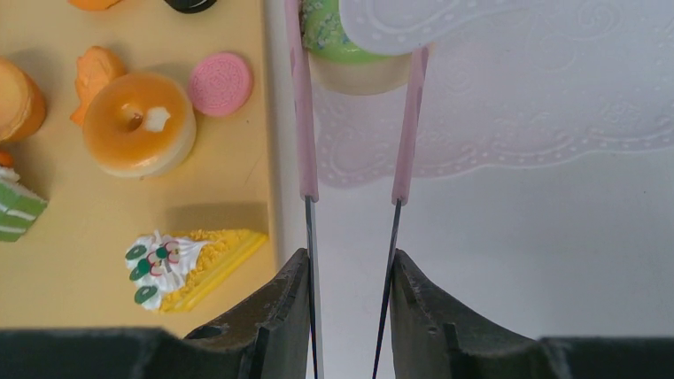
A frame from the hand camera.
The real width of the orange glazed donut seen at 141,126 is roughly 6.6 cm.
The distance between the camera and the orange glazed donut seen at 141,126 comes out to 22.8 cm.
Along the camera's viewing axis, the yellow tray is 25.6 cm out.
